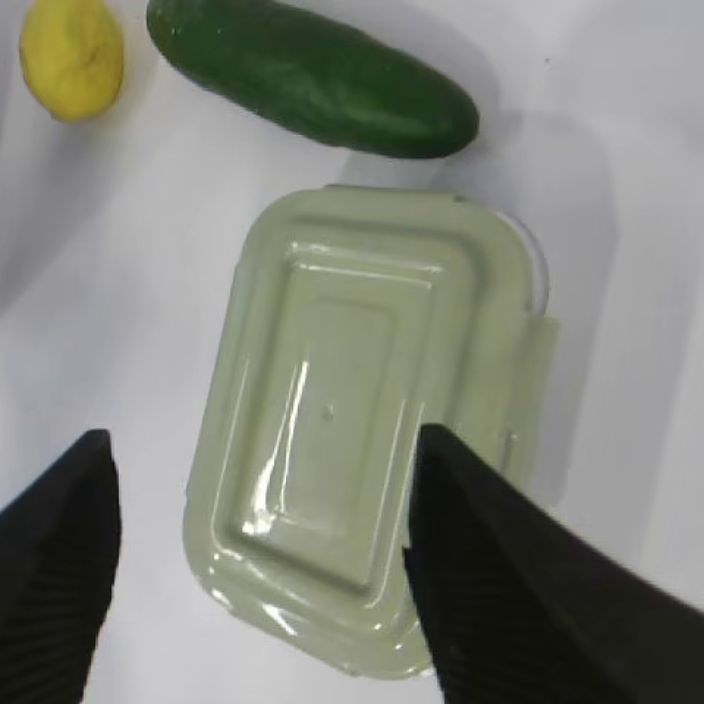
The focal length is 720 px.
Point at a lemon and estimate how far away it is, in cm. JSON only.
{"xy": [71, 55], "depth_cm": 34.9}
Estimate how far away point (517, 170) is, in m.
0.26
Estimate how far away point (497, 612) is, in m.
0.08
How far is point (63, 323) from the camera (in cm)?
38.5
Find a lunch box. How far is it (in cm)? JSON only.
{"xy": [371, 426], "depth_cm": 21.7}
